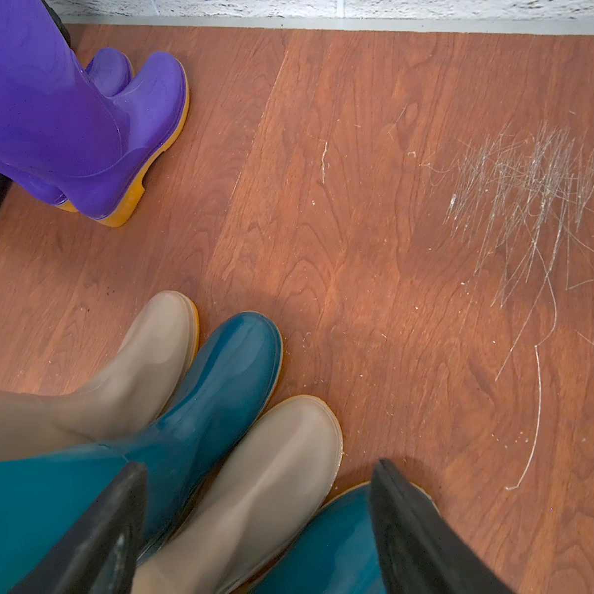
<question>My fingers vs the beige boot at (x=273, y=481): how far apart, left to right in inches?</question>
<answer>0.4 right</answer>
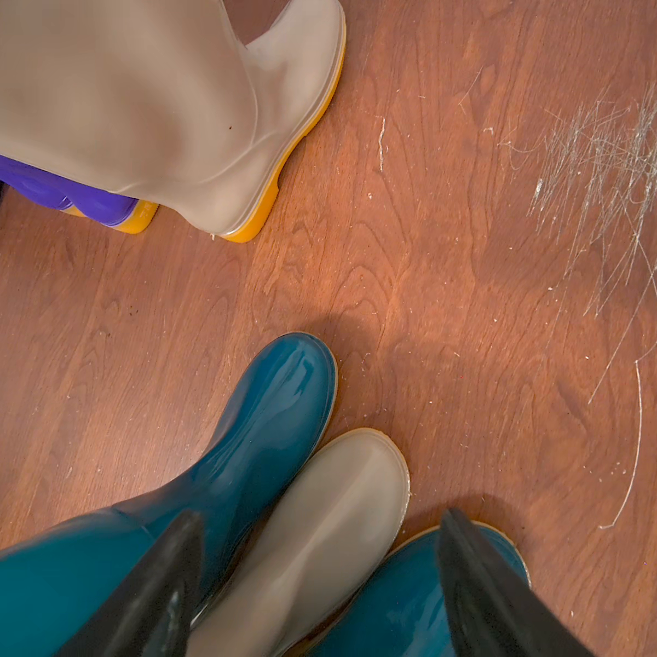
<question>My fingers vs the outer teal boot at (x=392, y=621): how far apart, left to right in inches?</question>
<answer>1.8 right</answer>
